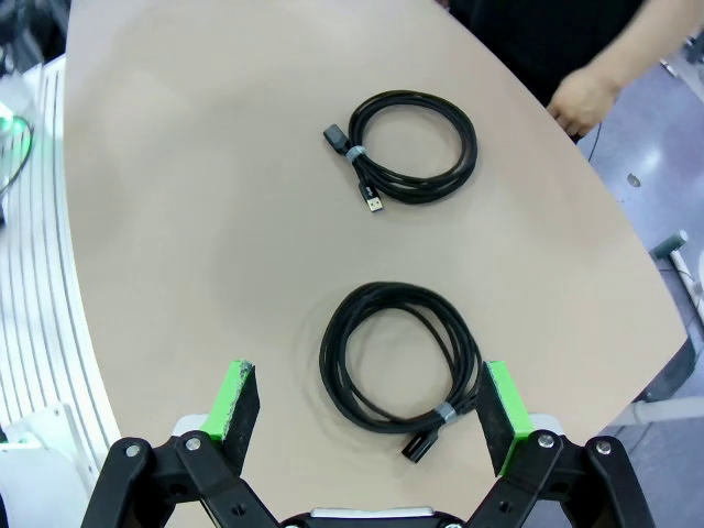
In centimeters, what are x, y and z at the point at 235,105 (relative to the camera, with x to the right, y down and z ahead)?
(-14.0, -19.9, 43.1)

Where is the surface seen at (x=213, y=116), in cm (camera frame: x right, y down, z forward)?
(-16.5, -18.4, 42.4)

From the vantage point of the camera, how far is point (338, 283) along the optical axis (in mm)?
359

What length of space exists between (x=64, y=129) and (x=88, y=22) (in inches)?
12.03

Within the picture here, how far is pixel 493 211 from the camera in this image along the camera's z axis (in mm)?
394

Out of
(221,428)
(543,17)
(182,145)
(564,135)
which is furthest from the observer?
(543,17)

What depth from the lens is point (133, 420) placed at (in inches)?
12.00

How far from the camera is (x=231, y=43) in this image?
475 mm

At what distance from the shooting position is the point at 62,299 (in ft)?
1.582

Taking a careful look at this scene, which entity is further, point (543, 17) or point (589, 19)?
point (543, 17)

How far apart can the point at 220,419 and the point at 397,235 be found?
11.76 inches

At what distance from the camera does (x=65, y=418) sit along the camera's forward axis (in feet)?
1.347

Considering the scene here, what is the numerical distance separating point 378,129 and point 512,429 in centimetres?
38.6

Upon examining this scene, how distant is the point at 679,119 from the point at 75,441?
120.45 inches

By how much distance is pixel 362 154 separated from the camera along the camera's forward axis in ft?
1.266

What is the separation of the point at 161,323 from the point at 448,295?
269 mm

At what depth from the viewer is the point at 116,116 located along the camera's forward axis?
42.5 centimetres

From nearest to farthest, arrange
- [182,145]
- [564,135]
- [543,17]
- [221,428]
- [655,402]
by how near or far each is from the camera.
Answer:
[221,428], [182,145], [564,135], [543,17], [655,402]

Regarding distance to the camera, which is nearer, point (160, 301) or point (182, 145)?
point (160, 301)

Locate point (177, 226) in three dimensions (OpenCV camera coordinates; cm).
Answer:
(-17.8, -4.7, 37.2)

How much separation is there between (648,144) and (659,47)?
1764 millimetres

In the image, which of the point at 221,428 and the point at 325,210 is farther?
the point at 325,210

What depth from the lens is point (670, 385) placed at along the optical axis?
2.614 feet
